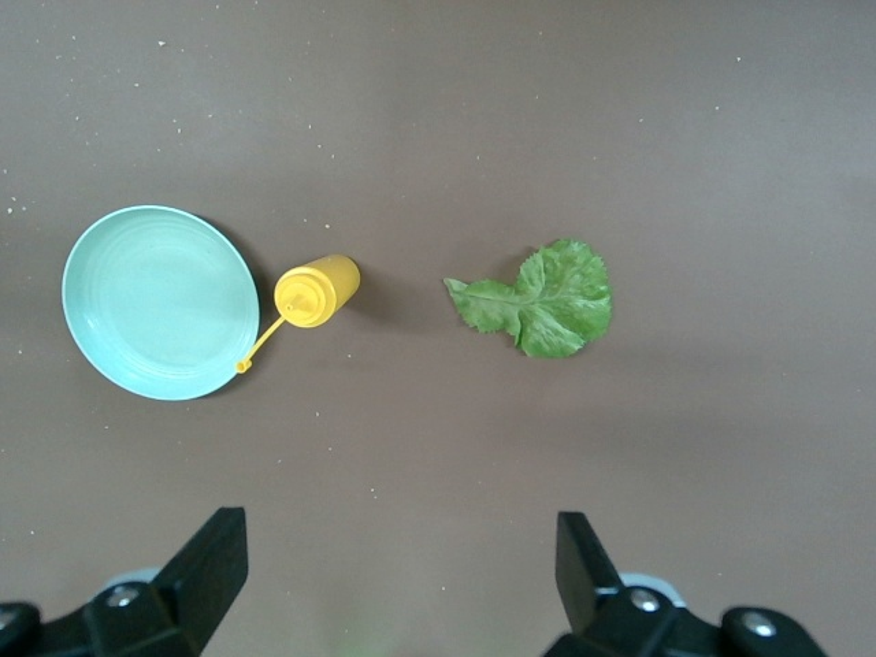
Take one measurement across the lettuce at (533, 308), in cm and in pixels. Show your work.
Actual size: about 14.1 cm
Edge pixels: (476, 328), (608, 283)
Apparent size = sqrt((608 - 476)^2 + (328 - 283)^2) = 139 px
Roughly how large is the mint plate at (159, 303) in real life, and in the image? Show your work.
Actual size: about 19.4 cm
Edge pixels: (71, 249), (245, 353)
Apparent size = sqrt((245 - 71)^2 + (353 - 249)^2) = 203 px
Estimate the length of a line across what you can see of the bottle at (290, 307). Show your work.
Actual size: about 3.8 cm
Edge pixels: (276, 284), (303, 327)
Apparent size = sqrt((303 - 276)^2 + (327 - 284)^2) = 51 px
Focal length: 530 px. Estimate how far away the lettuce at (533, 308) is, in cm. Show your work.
Depth = focal length * actual size / apparent size = 530 * 14.1 / 139 = 53.8 cm
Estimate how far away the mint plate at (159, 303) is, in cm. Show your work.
Depth = focal length * actual size / apparent size = 530 * 19.4 / 203 = 50.7 cm
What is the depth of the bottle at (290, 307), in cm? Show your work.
Depth = focal length * actual size / apparent size = 530 * 3.8 / 51 = 39.5 cm
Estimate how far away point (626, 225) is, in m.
0.53
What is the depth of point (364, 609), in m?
0.63
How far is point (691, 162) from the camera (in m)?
0.51
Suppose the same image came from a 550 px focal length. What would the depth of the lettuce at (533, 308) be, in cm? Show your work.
Depth = focal length * actual size / apparent size = 550 * 14.1 / 139 = 55.8 cm
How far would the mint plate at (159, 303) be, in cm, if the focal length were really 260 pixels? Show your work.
Depth = focal length * actual size / apparent size = 260 * 19.4 / 203 = 24.8 cm
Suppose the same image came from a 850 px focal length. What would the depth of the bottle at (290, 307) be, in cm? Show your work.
Depth = focal length * actual size / apparent size = 850 * 3.8 / 51 = 63.3 cm
